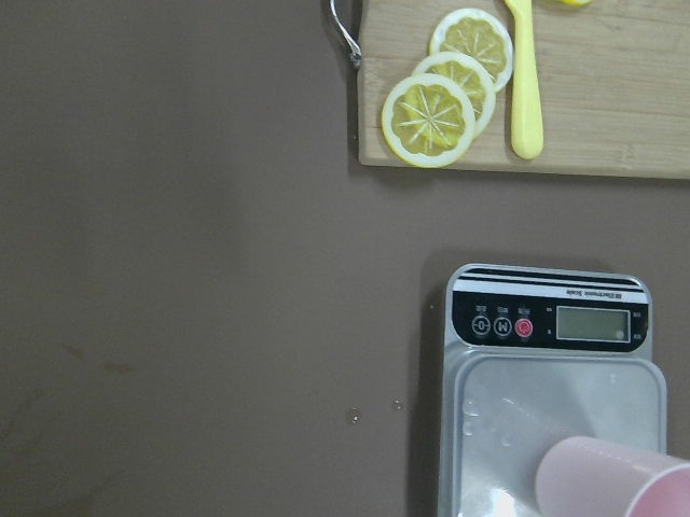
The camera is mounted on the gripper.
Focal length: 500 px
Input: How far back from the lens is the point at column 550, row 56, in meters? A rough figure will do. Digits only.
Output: 0.34
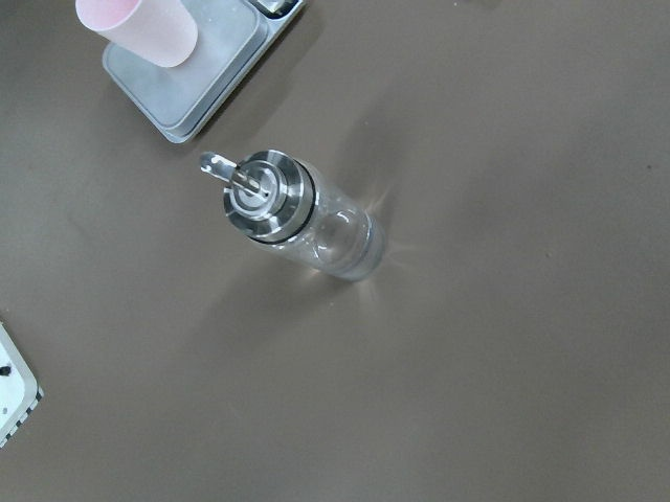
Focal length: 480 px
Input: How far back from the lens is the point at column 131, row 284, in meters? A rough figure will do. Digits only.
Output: 0.50
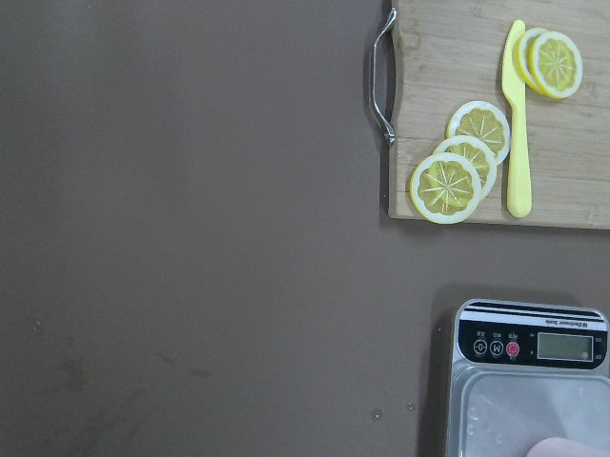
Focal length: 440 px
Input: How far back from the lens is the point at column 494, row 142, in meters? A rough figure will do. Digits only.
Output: 0.37
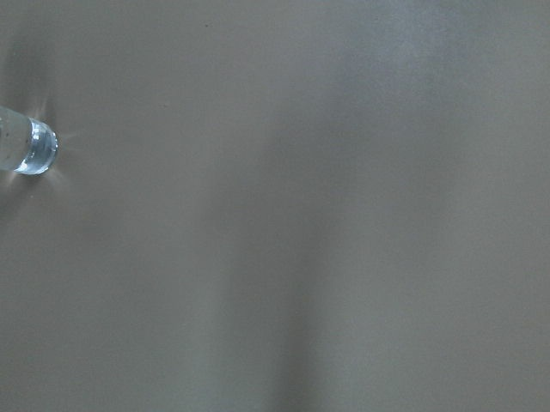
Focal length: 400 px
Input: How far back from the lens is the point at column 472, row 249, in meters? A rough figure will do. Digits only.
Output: 0.38
